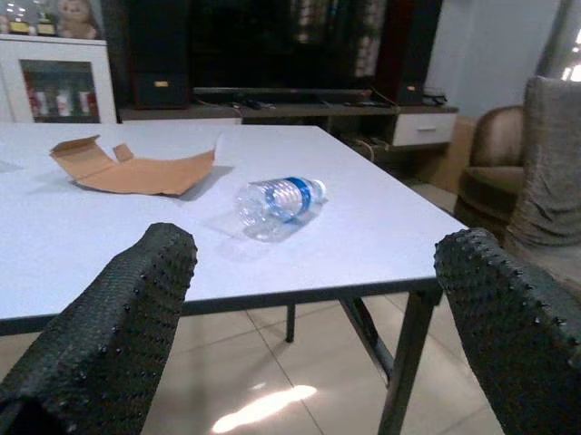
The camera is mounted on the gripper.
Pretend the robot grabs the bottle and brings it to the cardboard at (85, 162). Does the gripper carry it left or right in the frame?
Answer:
left
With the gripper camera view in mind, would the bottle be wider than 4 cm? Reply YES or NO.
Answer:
YES
